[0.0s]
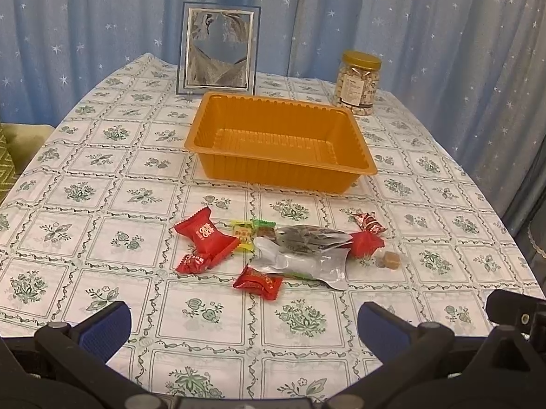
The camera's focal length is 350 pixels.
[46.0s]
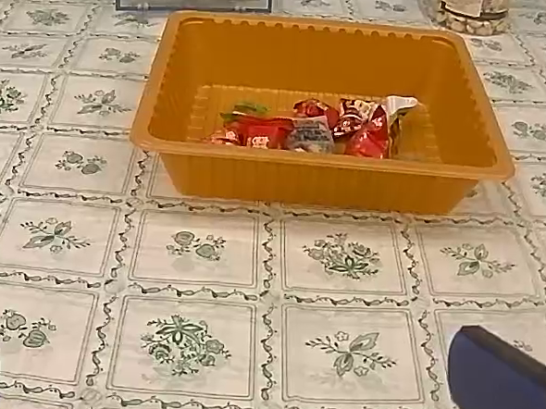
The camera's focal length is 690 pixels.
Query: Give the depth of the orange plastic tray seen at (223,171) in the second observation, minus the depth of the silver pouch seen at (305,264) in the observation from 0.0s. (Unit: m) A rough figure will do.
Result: 0.12
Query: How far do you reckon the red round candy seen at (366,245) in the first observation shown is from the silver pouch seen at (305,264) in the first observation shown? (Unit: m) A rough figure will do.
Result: 0.08
